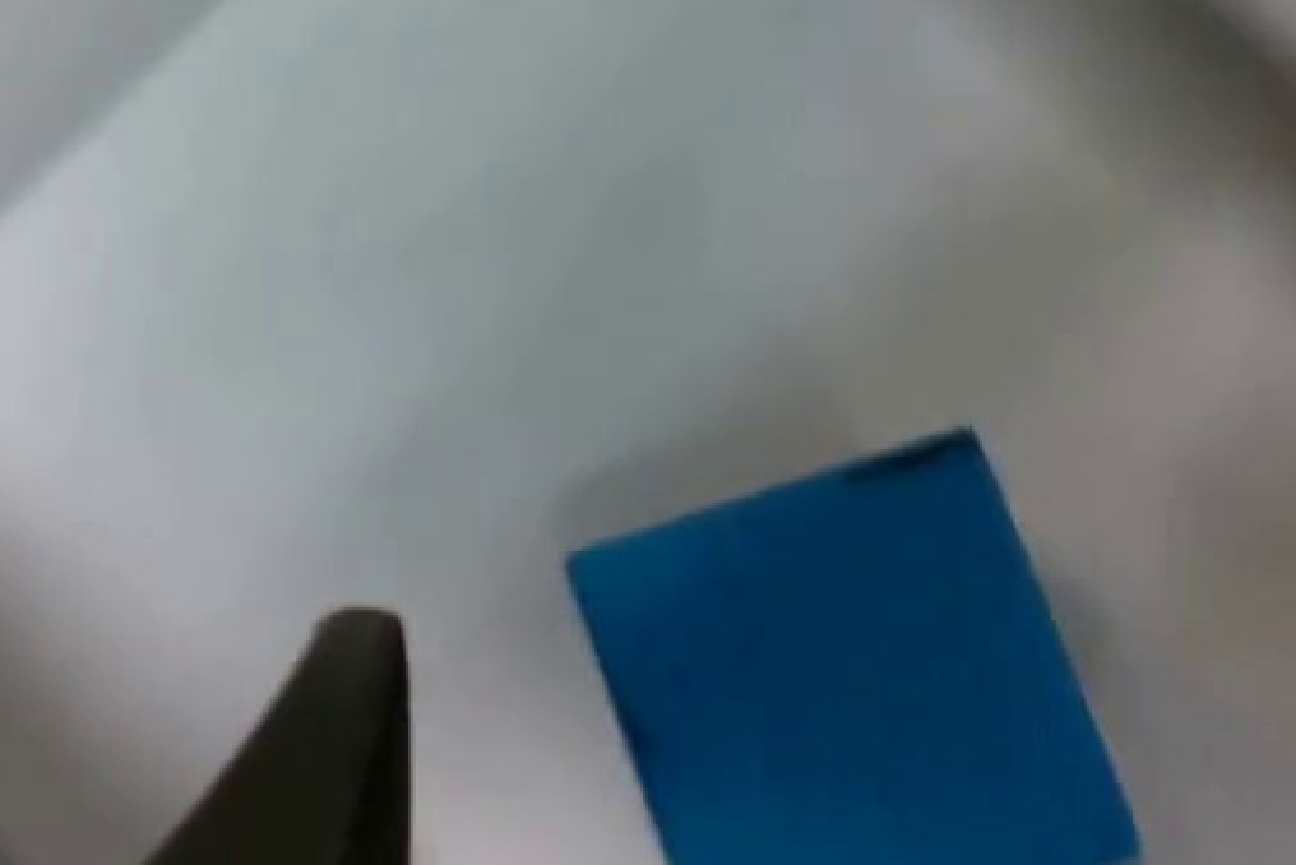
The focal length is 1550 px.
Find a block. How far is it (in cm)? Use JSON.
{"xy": [850, 649], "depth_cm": 16.1}
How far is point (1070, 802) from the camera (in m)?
0.16
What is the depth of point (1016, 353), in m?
0.23
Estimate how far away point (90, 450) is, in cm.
22.3
